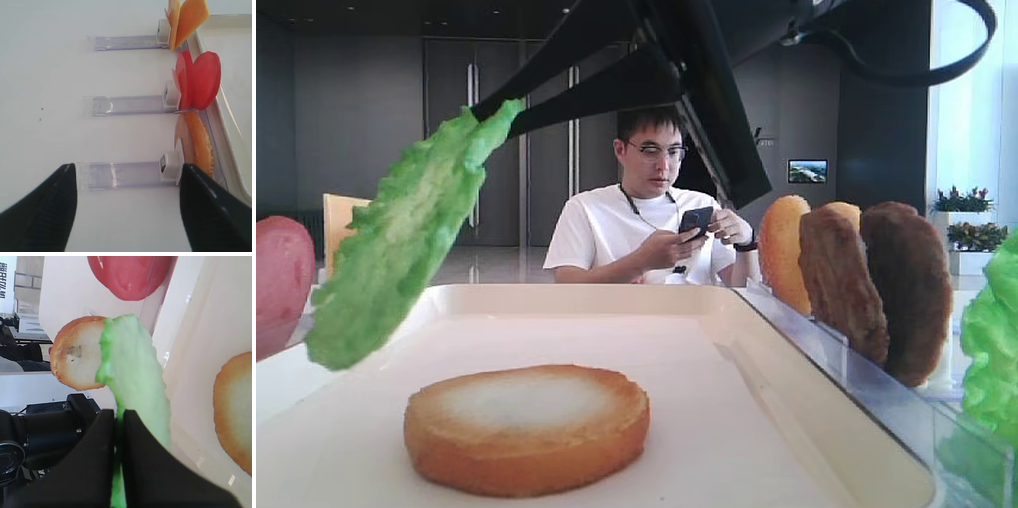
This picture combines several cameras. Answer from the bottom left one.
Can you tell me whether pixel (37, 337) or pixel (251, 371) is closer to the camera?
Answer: The nearer one is pixel (251, 371).
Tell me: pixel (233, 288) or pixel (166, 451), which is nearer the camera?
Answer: It looks like pixel (166, 451) is nearer.
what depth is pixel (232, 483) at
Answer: Maybe 21.7 centimetres.
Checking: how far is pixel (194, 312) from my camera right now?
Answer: Its depth is about 23.6 centimetres.
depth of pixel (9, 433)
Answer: It's about 39.2 centimetres away.
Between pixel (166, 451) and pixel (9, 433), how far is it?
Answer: About 36.8 centimetres.
